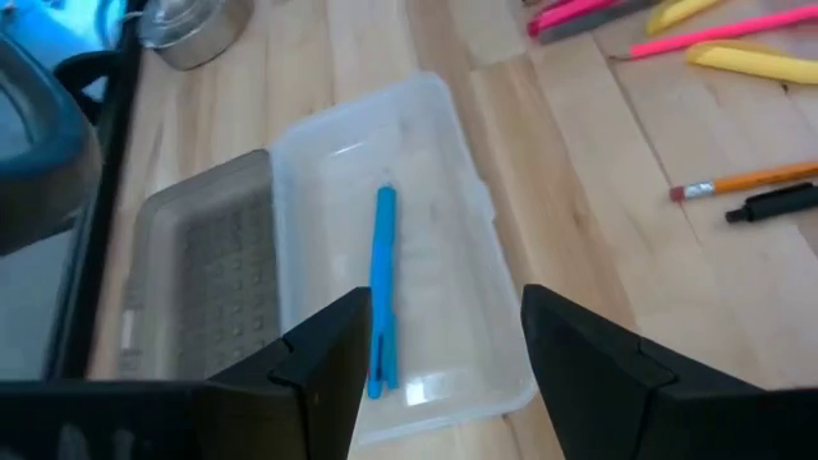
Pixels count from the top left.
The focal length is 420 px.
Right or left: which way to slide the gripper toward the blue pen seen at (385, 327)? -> left
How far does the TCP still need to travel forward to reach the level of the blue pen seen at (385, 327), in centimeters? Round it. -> 12
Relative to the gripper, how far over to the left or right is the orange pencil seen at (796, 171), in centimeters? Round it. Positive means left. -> -19
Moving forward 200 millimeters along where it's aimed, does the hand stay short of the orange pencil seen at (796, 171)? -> no
